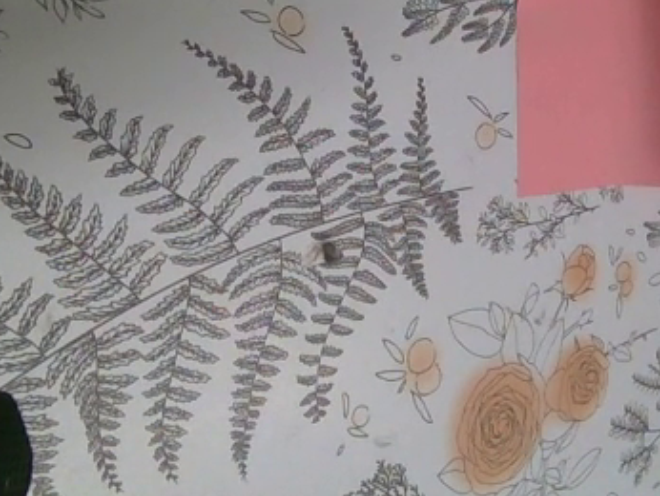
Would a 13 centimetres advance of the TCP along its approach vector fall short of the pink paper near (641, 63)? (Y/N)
Y
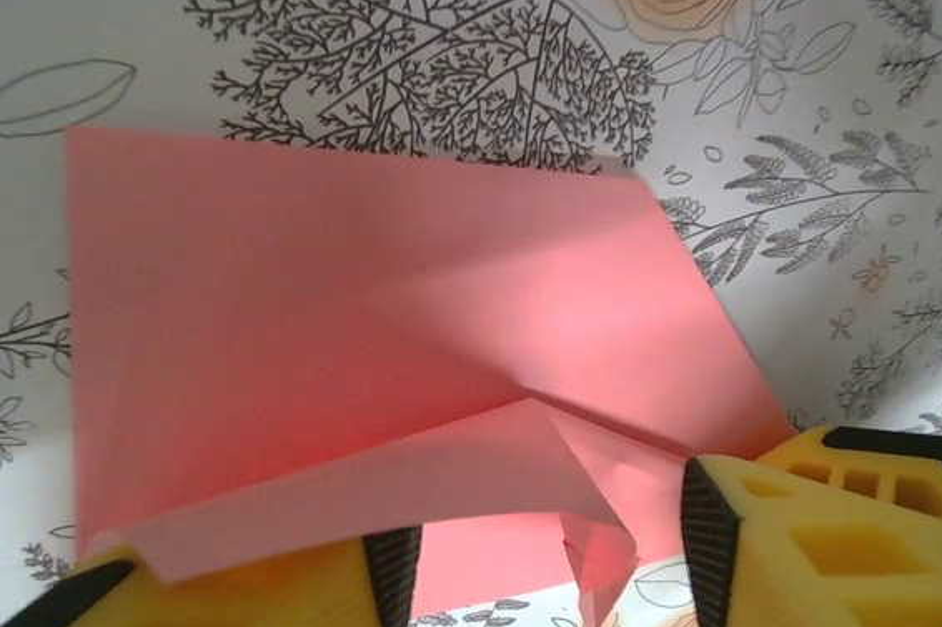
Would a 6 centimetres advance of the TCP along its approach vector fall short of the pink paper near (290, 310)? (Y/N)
N
